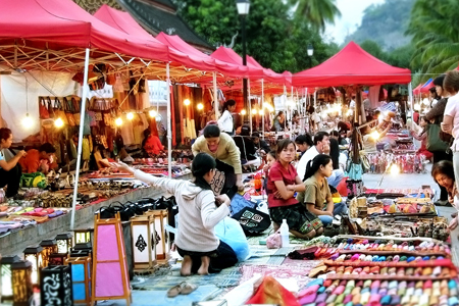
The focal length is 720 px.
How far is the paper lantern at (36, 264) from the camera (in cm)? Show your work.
Edge pixels: (32, 246), (33, 284)
True size ≈ 33.6 cm
Apparent size = √((33 − 32)² + (284 − 246)²) = 38 px
Depth = focal length × true size ÷ apparent size = 720 × 33.6 ÷ 38 = 636.6 cm
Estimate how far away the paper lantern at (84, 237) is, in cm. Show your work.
Edge pixels: (73, 236), (93, 236)
True size ≈ 18.4 cm
Apparent size = 93 − 73 = 20 px
Depth = focal length × true size ÷ apparent size = 720 × 18.4 ÷ 20 = 662.4 cm
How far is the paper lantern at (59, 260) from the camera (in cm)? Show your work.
Edge pixels: (48, 258), (67, 257)
True size ≈ 15.8 cm
Apparent size = √((67 − 48)² + (258 − 257)²) = 19 px
Depth = focal length × true size ÷ apparent size = 720 × 15.8 ÷ 19 = 598.7 cm
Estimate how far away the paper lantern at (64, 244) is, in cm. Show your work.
Edge pixels: (63, 232), (63, 253)
True size ≈ 19.0 cm
Apparent size = 253 − 232 = 21 px
Depth = focal length × true size ÷ apparent size = 720 × 19.0 ÷ 21 = 651.4 cm
